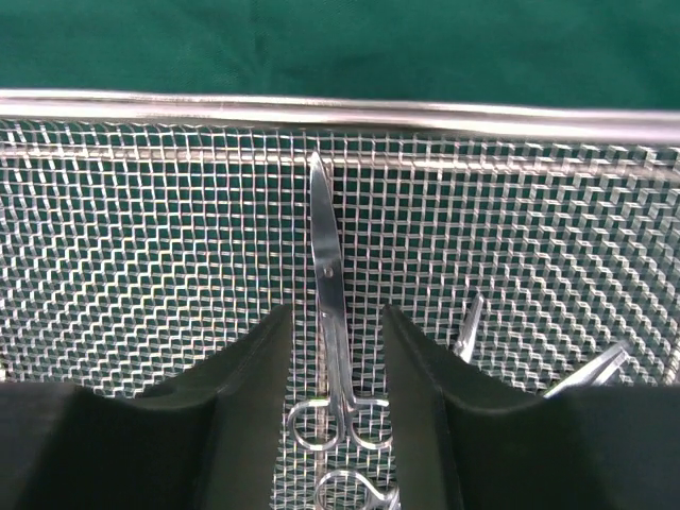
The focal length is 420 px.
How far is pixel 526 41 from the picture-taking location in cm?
14.2

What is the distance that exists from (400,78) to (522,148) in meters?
0.052

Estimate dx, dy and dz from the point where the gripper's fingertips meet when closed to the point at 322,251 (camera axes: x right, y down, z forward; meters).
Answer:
(-0.006, -0.023, 0.021)

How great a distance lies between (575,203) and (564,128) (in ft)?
0.265

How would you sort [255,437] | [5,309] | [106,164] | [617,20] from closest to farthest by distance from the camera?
[255,437]
[617,20]
[106,164]
[5,309]

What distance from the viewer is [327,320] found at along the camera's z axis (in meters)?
0.179

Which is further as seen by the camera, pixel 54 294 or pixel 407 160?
pixel 54 294

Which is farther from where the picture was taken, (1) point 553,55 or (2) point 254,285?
(2) point 254,285

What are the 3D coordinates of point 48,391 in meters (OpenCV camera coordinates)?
(-0.024, 0.011, 0.034)

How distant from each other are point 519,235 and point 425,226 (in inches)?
1.45

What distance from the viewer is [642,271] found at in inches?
6.46

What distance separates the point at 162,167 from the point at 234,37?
0.184 feet

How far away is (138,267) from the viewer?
6.98 inches

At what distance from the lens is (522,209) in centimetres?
16.0

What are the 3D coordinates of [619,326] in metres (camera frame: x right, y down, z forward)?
(0.117, 0.028, 0.172)

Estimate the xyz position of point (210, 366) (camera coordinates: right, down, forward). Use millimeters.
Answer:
(-28, 23, 89)

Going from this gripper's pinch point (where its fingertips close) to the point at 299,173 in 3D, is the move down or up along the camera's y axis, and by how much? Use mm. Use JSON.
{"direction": "up", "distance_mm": 52}

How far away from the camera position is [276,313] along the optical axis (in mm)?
131

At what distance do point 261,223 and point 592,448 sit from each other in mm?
149

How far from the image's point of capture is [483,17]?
0.461 ft

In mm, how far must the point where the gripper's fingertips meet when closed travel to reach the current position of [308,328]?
37

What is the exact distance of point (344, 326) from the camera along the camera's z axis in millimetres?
180

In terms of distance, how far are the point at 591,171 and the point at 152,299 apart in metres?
0.184

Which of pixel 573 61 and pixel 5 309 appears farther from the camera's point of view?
pixel 5 309

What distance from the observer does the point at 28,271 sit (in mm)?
181

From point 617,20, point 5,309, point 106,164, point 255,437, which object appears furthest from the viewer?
point 5,309

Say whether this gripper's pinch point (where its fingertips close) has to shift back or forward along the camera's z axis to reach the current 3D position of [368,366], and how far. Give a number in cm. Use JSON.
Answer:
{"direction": "forward", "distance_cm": 3.7}
